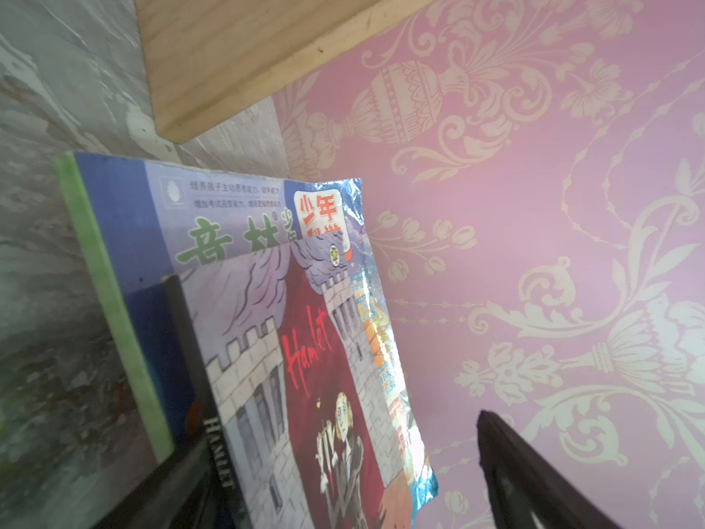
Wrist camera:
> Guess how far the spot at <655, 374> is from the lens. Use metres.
That's 0.256m.
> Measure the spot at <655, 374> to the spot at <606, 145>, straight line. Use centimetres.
Roughly 19.2cm in a straight line.
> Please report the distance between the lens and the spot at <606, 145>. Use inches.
Approximately 10.3in.
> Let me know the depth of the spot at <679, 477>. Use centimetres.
It's roughly 25.4cm from the lens.
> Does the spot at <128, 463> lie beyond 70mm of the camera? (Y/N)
Y
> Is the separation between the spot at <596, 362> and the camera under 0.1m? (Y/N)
N
